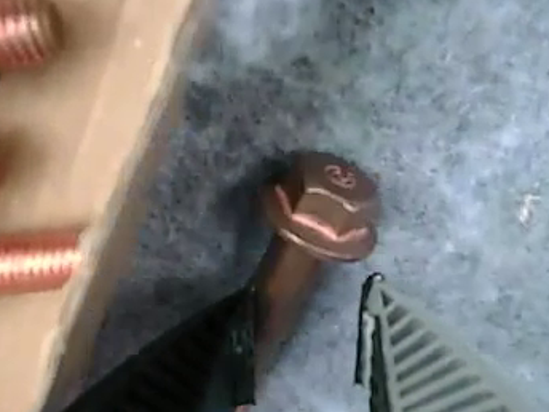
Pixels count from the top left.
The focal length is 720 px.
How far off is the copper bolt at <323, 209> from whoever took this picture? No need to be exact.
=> 10 centimeters
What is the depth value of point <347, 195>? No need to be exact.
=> 10 centimeters
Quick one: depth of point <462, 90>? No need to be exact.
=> 11 centimeters
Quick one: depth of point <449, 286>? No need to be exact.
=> 13 centimeters
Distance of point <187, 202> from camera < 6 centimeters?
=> No
